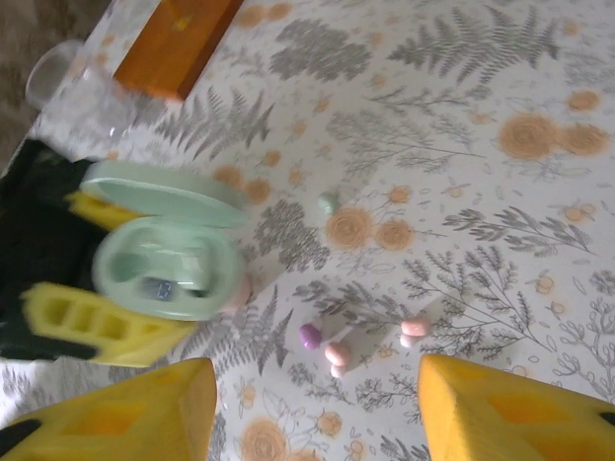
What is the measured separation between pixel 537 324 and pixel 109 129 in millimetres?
498

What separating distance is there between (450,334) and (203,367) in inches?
9.96

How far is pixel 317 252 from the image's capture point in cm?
35.2

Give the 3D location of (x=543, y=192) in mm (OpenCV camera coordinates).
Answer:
(193, -31, 309)

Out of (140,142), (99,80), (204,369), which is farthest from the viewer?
(140,142)

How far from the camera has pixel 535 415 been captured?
70 millimetres

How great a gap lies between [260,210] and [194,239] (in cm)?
22.8

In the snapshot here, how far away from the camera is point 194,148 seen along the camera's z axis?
1.453 feet

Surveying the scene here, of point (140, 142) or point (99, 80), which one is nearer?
point (99, 80)

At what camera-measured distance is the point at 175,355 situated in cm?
36.0

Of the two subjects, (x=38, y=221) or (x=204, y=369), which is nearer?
(x=204, y=369)

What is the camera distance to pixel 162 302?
0.499 ft

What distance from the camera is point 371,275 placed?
32.9cm

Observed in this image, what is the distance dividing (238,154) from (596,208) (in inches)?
13.08

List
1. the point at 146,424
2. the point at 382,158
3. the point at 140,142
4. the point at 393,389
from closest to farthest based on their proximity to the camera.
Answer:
the point at 146,424, the point at 393,389, the point at 382,158, the point at 140,142

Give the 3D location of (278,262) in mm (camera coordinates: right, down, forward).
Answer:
(-27, 29, 361)

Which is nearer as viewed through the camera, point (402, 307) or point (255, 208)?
point (402, 307)

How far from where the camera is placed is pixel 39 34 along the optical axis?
0.607 metres

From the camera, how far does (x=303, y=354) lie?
32.4 cm

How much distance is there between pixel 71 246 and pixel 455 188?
287mm

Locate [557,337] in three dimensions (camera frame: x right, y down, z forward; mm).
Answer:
(179, 77, 272)

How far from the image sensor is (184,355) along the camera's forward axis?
35.8 cm

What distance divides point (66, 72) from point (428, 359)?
1.713 feet
